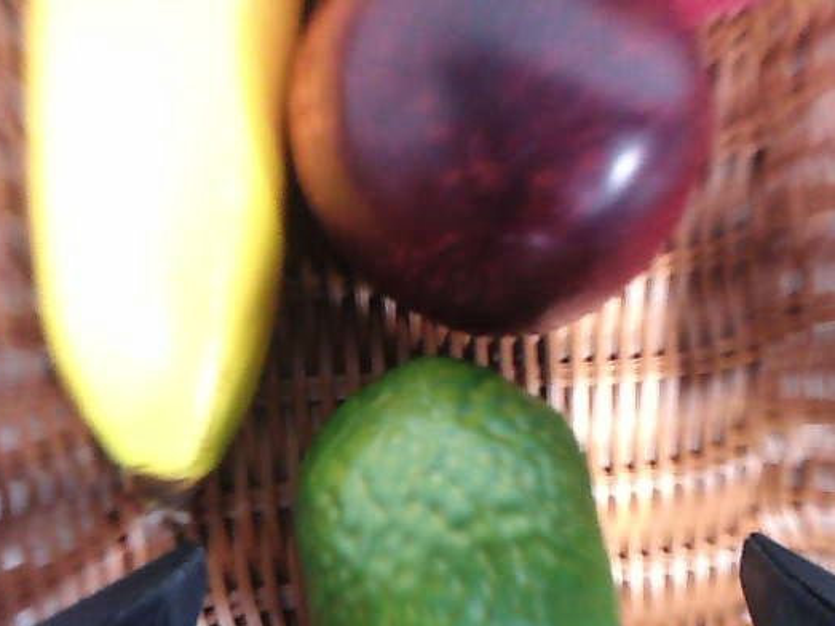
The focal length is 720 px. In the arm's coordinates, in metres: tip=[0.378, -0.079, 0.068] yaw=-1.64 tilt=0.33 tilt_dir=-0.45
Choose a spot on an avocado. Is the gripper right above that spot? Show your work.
Avocado: at (455, 561)
Going straight down, the gripper lands at: (482, 558)
Error right in the image ≈ -0.005 m
Error up in the image ≈ 0.006 m
Image right, in the arm's axes = (cos(yaw), sin(yaw)) = (cos(-1.64), sin(-1.64)) = (-0.069, -0.998)
Image up, in the arm's axes = (-sin(yaw), cos(yaw)) = (0.998, -0.069)
Move = error right · image right + error up · image up = -0.005 · (-0.069, -0.998) + 0.006 · (0.998, -0.069) = (0.006, 0.005) m
Target = tip + move = (0.378, -0.079) + (0.006, 0.005) = (0.384, -0.074) m
Length of the move = √(0.006² + 0.005²) = 0.008 m
Lined up (within 0.02 m)? 0.008 < 0.02, so yes
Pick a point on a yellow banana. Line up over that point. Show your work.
Yellow banana: at (146, 224)
Going straight down, the gripper lands at: (482, 558)
Error right in the image ≈ -0.051 m
Error up in the image ≈ 0.056 m
Image right, in the arm's axes = (cos(yaw), sin(yaw)) = (cos(-1.64), sin(-1.64)) = (-0.069, -0.998)
Image up, in the arm's axes = (-sin(yaw), cos(yaw)) = (0.998, -0.069)
Move = error right · image right + error up · image up = -0.051 · (-0.069, -0.998) + 0.056 · (0.998, -0.069) = (0.059, 0.047) m
Target = tip + move = (0.378, -0.079) + (0.059, 0.047) = (0.437, -0.032) m
Length of the move = √(0.059² + 0.047²) = 0.075 m
Lined up to begin with (within 0.02 m)? 0.075 ≥ 0.02, so no
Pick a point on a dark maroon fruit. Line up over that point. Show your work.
Dark maroon fruit: at (498, 144)
Going straight down, the gripper lands at: (482, 558)
Error right in the image ≈ 0.000 m
Error up in the image ≈ 0.063 m
Image right, in the arm's axes = (cos(yaw), sin(yaw)) = (cos(-1.64), sin(-1.64)) = (-0.069, -0.998)
Image up, in the arm's axes = (-sin(yaw), cos(yaw)) = (0.998, -0.069)
Move = error right · image right + error up · image up = 0.000 · (-0.069, -0.998) + 0.063 · (0.998, -0.069) = (0.063, -0.004) m
Target = tip + move = (0.378, -0.079) + (0.063, -0.004) = (0.441, -0.083) m
Length of the move = √(0.063² + (-0.004)²) = 0.063 m
Lined up to begin with (within 0.02 m)? 0.063 ≥ 0.02, so no
